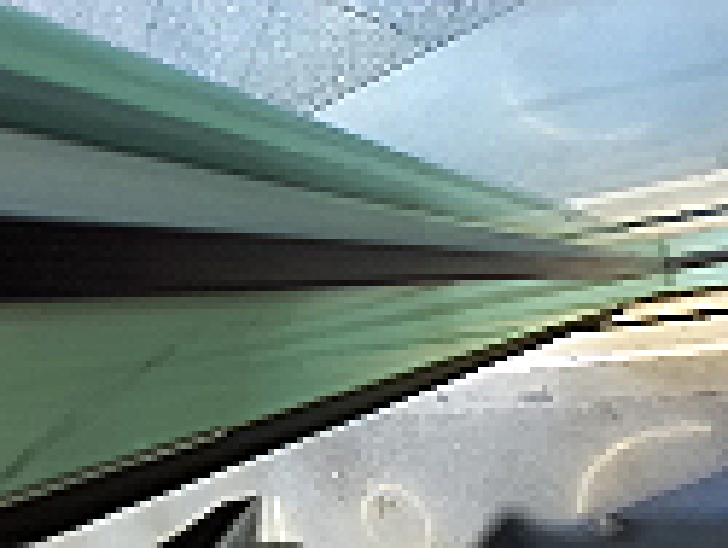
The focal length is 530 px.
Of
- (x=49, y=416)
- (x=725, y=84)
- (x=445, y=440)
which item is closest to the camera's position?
(x=49, y=416)

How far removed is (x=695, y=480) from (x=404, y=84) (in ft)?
2.89

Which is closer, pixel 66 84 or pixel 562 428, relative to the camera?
pixel 66 84

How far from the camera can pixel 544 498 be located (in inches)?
37.62

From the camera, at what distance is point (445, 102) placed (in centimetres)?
105.9

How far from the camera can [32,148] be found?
117 millimetres

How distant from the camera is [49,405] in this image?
0.389 feet

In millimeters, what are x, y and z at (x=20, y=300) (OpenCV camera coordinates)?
(-68, 5, 103)

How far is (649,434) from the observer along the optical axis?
0.86 meters

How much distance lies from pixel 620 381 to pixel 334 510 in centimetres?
70.8

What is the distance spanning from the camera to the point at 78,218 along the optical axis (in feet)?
0.35

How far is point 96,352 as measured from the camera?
0.407 feet

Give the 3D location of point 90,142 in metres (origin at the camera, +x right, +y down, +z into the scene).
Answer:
(-0.074, -0.035, 0.141)

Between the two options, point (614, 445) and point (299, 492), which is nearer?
point (614, 445)

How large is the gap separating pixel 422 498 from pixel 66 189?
1.12 meters

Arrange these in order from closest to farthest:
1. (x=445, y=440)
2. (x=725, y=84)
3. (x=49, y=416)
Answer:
(x=49, y=416), (x=725, y=84), (x=445, y=440)

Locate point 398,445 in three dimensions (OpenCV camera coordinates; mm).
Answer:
(74, 370, 1131)

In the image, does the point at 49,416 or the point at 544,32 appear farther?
the point at 544,32

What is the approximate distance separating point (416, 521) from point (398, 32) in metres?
1.03

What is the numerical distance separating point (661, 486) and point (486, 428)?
0.988 ft

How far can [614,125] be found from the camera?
2.982ft

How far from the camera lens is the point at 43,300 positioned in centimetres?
10.6

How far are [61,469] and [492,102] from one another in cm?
101.4
